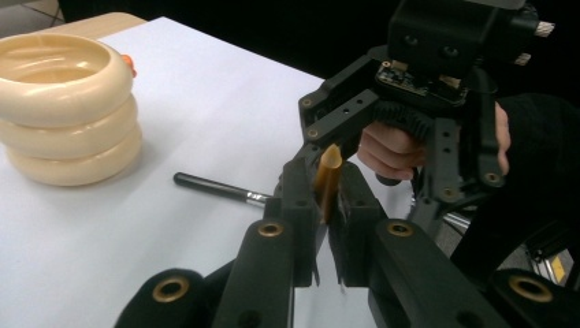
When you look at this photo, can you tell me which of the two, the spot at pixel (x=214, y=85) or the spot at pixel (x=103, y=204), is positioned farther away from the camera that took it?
the spot at pixel (x=214, y=85)
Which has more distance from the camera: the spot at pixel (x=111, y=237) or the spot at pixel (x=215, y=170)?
the spot at pixel (x=215, y=170)
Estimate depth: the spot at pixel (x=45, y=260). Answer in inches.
8.4 in
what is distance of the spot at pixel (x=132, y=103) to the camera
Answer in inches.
10.4 in
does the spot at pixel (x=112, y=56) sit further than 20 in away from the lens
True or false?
false
